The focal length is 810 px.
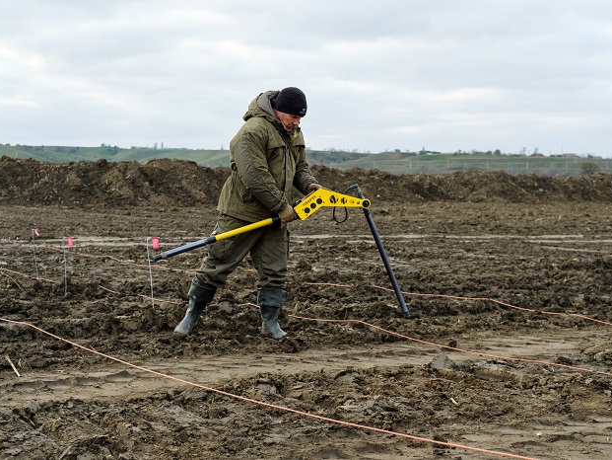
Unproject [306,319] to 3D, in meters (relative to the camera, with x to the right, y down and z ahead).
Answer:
(0.00, 0.95, 8.70)

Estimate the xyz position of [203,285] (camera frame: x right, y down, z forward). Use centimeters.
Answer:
(-96, 52, 763)

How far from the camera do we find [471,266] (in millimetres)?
13249

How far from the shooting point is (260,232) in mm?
7639

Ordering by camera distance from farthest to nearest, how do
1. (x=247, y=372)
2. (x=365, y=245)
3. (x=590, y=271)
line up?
(x=365, y=245)
(x=590, y=271)
(x=247, y=372)

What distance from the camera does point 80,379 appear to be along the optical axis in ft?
20.6

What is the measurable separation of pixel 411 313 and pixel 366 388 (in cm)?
327

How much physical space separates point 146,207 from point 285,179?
1928 cm

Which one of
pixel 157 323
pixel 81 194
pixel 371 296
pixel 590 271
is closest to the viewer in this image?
pixel 157 323

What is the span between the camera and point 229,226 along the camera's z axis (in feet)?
24.8

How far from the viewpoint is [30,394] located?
587cm

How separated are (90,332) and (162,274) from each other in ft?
12.9

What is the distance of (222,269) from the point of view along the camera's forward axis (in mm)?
7555

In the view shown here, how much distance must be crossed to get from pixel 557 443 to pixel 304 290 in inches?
216

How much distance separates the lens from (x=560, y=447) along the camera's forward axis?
5.07 meters

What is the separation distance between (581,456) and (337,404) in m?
1.67

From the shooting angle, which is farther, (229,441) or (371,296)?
(371,296)

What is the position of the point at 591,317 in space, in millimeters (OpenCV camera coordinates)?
(3313, 1011, 9485)

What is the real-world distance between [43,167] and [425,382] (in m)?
25.0

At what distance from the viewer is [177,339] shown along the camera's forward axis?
7.57 meters

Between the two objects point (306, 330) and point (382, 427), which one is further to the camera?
point (306, 330)

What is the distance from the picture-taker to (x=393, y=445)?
16.6 ft

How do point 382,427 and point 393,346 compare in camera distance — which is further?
point 393,346
